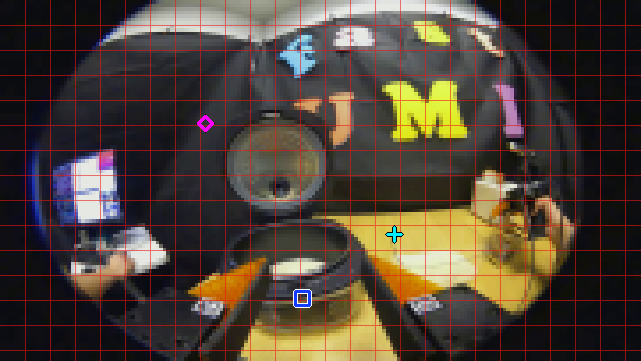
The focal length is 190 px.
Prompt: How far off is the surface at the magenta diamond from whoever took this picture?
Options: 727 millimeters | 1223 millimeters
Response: 727 millimeters

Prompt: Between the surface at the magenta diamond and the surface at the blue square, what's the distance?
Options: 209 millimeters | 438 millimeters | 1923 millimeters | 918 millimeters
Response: 918 millimeters

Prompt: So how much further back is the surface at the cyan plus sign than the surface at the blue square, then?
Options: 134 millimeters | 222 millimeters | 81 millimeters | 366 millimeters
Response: 366 millimeters

